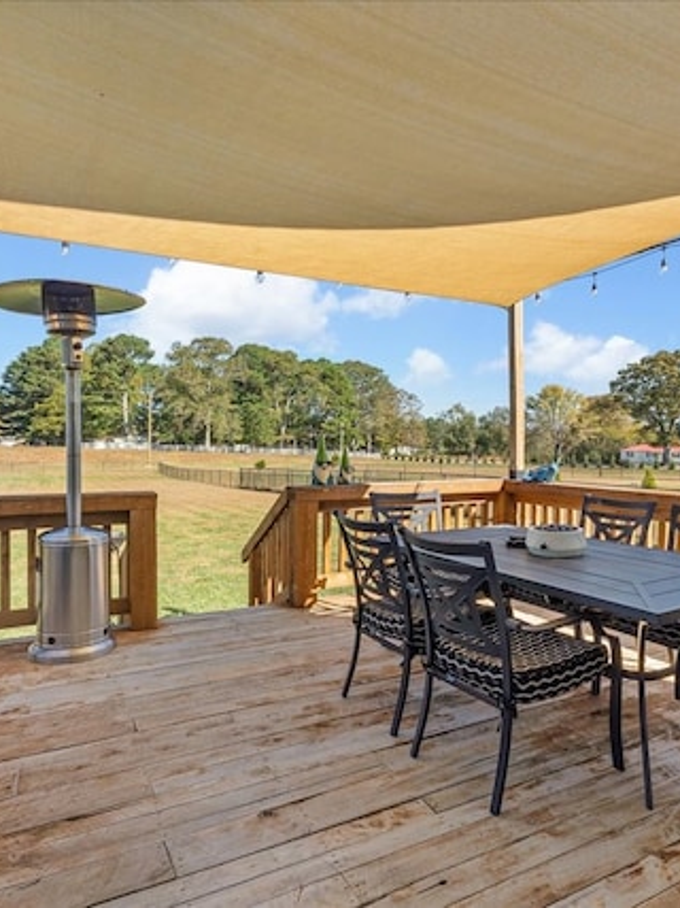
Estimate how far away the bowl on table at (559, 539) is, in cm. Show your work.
Endpoints: (524, 540), (587, 540)
Actual size ~ 28.4 cm
Size in pixels = 587 - 524 = 63 px
Focal length ~ 590 px
Distance = focal length * actual size / size in pixels = 590 * 28.4 / 63 = 266.0 cm
